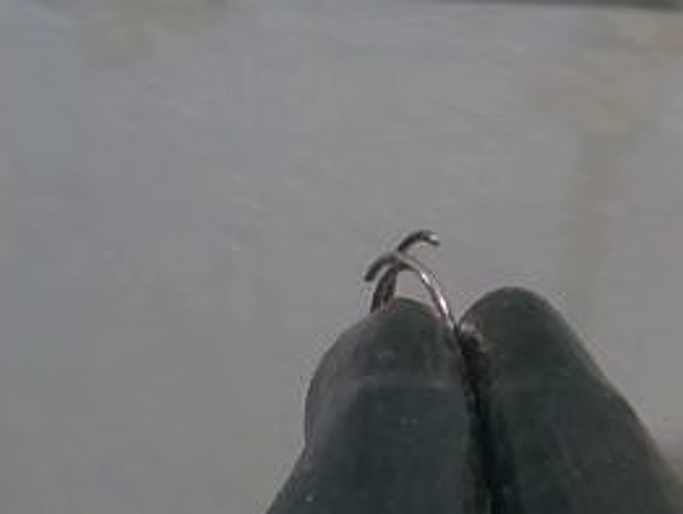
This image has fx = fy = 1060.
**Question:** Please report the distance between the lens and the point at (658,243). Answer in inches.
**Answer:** 17.2 inches

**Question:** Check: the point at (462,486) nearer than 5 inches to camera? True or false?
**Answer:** true

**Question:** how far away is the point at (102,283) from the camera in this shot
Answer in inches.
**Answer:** 20.6 inches

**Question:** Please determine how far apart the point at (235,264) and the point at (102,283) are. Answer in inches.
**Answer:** 2.9 inches

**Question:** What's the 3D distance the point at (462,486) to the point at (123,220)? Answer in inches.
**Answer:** 18.0 inches

